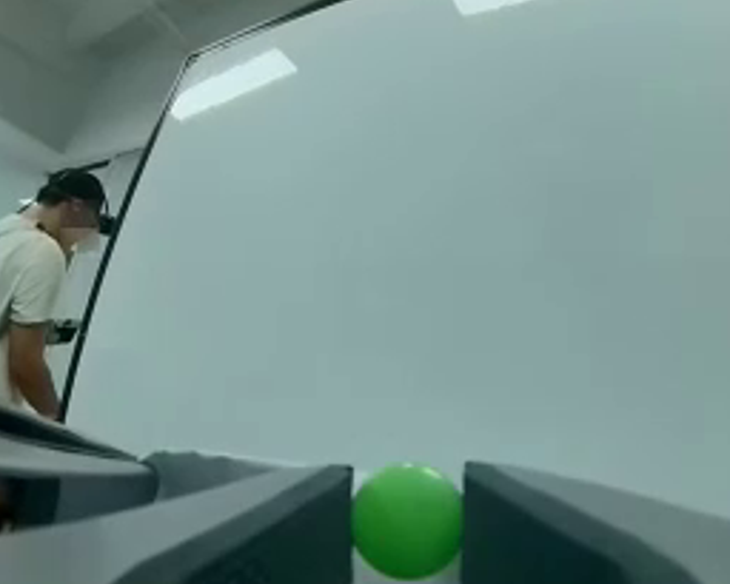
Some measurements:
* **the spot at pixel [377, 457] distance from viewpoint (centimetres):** 26.6
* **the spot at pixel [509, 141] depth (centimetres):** 28.7
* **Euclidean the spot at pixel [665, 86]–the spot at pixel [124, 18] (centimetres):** 353.6
